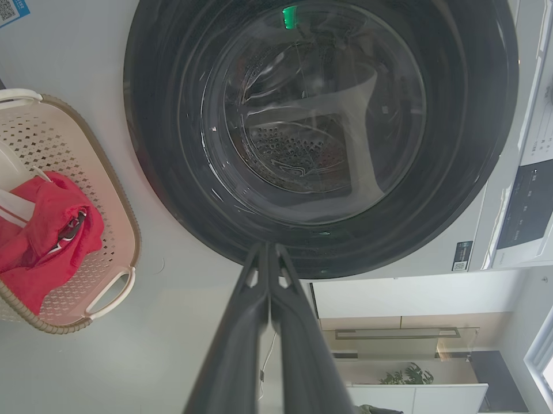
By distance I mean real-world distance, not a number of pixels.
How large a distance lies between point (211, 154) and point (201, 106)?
67mm

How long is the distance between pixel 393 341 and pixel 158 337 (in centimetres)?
366.8

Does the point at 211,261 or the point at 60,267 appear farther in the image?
the point at 211,261

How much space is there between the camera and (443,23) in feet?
0.943

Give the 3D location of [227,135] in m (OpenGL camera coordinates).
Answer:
(-0.072, 0.105, -0.416)

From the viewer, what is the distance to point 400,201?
0.396 meters

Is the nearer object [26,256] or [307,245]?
[26,256]

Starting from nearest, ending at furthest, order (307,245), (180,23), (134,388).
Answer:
(180,23) → (307,245) → (134,388)

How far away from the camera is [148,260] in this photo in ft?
1.762

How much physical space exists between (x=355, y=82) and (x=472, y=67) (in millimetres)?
128

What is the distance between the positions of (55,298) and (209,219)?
0.245 meters

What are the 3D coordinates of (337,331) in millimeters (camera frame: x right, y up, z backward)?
(781, -1604, -3675)

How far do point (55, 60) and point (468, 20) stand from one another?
48.8cm

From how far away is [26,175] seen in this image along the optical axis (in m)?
0.401

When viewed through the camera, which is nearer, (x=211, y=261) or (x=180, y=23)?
(x=180, y=23)

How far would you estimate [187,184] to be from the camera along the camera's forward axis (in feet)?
1.281

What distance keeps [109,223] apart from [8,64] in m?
0.266

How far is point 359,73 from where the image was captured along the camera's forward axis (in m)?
0.362

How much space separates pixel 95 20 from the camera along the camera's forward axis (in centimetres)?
31.7

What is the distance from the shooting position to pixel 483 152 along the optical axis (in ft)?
1.048

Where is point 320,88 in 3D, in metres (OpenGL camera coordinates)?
(0.060, 0.161, -0.382)

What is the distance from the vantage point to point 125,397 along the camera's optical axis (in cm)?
56.5

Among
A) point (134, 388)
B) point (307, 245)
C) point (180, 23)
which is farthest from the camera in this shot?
point (134, 388)
